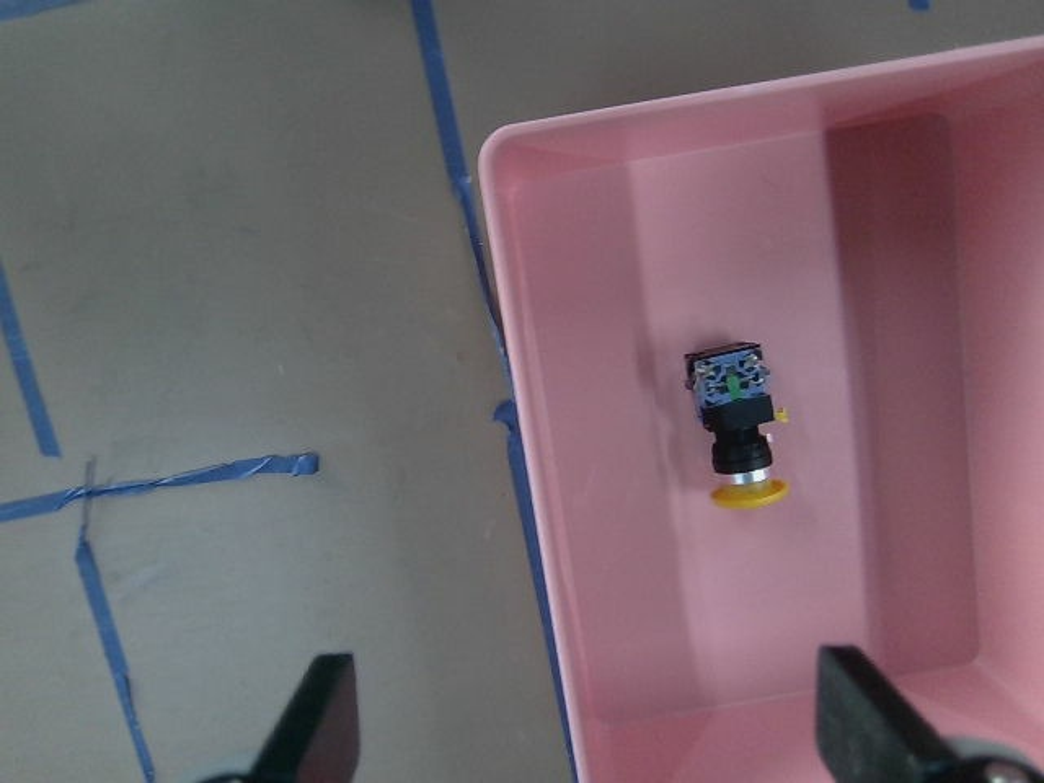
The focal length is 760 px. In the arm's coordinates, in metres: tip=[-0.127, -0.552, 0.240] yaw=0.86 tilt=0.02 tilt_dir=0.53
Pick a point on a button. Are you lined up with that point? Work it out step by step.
Button: at (739, 429)
Spot straight below the gripper: (542, 456)
Gap right in the image ~ 0.094 m
Gap up in the image ~ 0.016 m
Image right, in the arm's axes = (cos(yaw), sin(yaw)) = (cos(0.86), sin(0.86)) = (0.652, 0.758)
Image up, in the arm's axes = (-sin(yaw), cos(yaw)) = (-0.758, 0.652)
Move = gap right * image right + gap up * image up = 0.094 * (0.652, 0.758) + 0.016 * (-0.758, 0.652) = (0.049, 0.082) m
New position = tip + move = (-0.127, -0.552) + (0.049, 0.082) = (-0.078, -0.470) m
Length of the move = sqrt(0.049**2 + 0.082**2) = 0.096 m
Lined up (within 0.02 m)? 0.096 >= 0.02, so no
